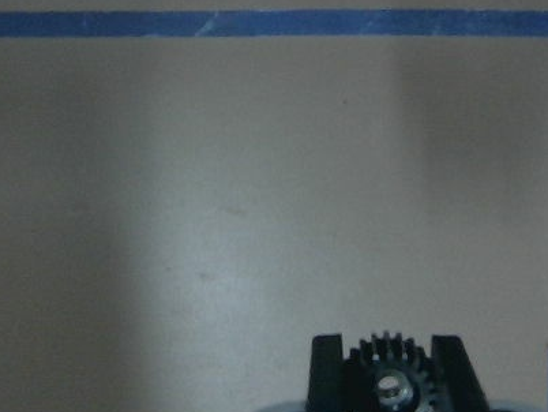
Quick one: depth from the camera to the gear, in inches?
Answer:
6.1 inches
